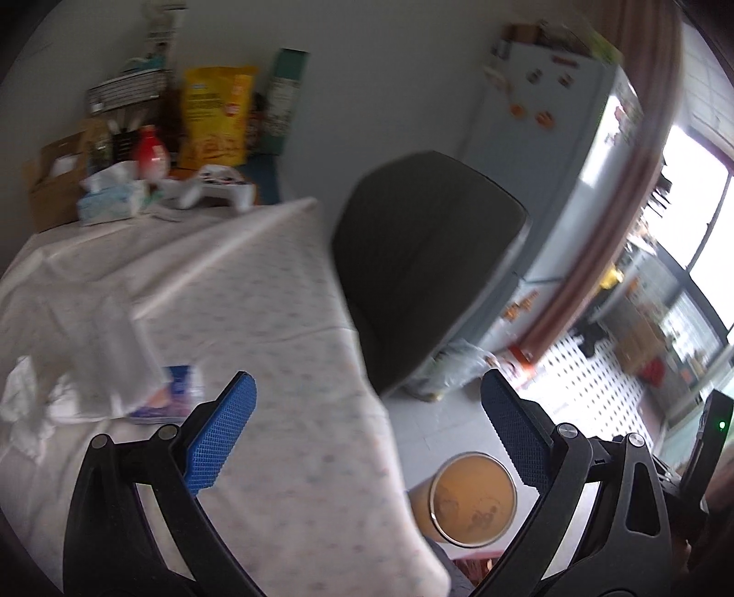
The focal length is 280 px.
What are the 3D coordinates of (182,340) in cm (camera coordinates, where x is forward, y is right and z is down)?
(25.8, -20.0, 5.0)

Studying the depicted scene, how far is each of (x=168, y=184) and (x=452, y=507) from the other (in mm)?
1093

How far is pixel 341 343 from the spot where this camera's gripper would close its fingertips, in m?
0.192

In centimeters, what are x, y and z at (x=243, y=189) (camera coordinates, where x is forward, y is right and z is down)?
(46.2, -22.7, -19.3)

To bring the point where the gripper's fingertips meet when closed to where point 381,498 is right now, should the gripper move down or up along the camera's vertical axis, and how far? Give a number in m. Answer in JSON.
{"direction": "down", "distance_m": 0.141}

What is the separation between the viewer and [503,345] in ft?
4.162

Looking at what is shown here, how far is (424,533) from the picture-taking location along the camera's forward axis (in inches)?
18.36

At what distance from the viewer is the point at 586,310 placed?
4.641 ft

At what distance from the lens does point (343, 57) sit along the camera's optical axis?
68.4cm

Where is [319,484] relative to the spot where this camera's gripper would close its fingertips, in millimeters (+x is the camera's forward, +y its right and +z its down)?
(64, -39, 124)

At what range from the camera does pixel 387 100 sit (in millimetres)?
833

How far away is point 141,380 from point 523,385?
157.2cm

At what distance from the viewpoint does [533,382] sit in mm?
1309

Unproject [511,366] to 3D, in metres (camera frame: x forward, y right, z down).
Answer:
(1.214, 0.704, 0.353)

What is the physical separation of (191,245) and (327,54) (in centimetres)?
78.4

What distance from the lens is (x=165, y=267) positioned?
0.306 metres

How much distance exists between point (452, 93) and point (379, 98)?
1.004 ft

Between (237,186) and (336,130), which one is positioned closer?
(237,186)

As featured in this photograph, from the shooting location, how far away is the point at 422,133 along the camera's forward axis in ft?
3.144

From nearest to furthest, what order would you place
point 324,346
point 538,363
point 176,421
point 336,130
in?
point 176,421 → point 324,346 → point 336,130 → point 538,363

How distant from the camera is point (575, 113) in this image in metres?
0.557

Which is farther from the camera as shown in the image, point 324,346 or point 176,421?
point 324,346

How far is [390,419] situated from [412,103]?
1198mm

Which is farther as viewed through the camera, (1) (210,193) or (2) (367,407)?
(1) (210,193)

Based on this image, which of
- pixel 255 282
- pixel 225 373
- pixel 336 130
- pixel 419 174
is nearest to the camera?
pixel 225 373

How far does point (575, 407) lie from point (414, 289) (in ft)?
4.729

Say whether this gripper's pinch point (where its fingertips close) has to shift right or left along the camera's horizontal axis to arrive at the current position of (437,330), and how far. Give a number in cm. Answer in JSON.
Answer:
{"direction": "right", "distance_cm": 12.3}
